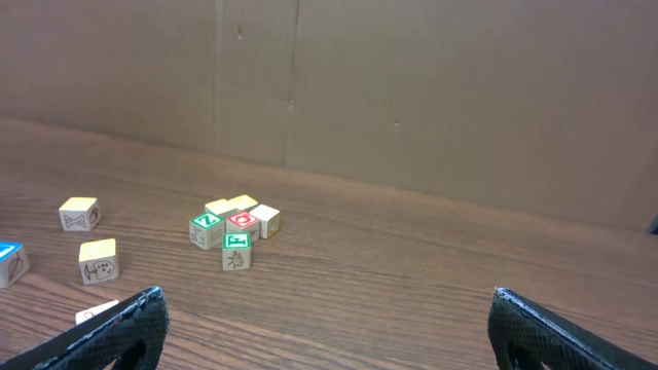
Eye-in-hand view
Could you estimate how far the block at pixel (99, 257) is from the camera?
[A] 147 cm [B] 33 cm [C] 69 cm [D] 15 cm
B
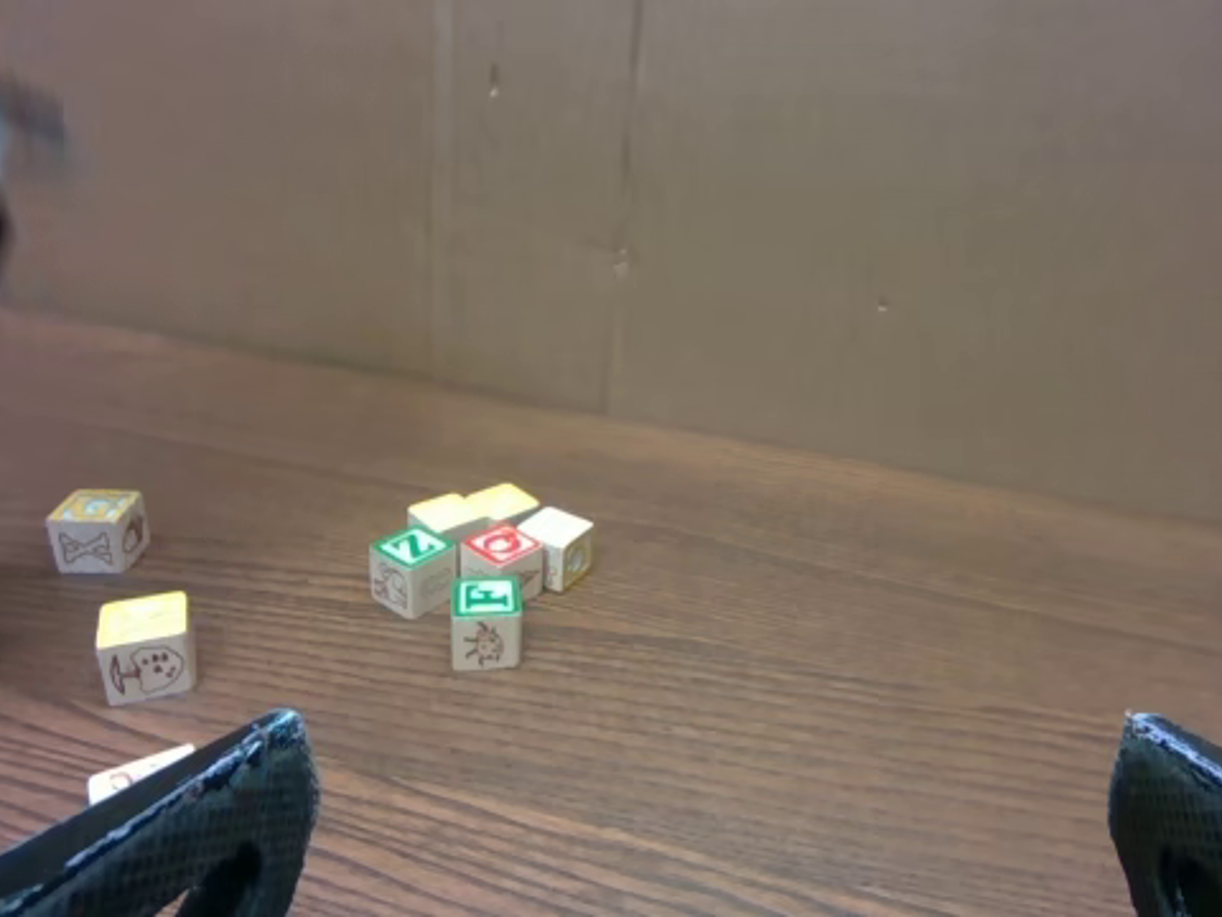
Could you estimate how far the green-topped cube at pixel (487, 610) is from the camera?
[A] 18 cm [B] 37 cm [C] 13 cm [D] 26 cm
B
